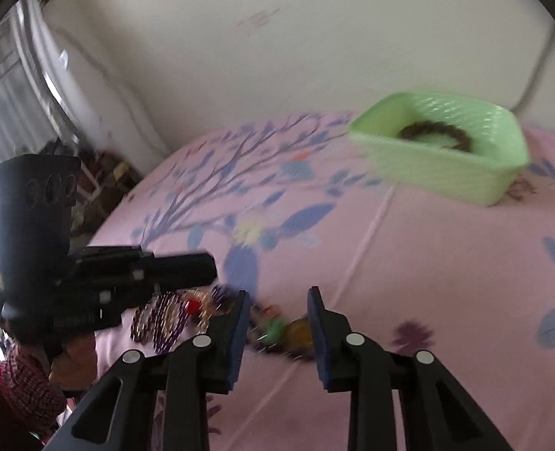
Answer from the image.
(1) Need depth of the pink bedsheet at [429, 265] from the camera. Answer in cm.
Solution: About 13.6 cm.
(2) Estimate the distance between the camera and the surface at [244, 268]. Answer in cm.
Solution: About 20.3 cm.
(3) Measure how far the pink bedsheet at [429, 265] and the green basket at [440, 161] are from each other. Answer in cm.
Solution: About 7.9 cm.
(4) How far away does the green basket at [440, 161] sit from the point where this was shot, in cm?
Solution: About 14.3 cm.
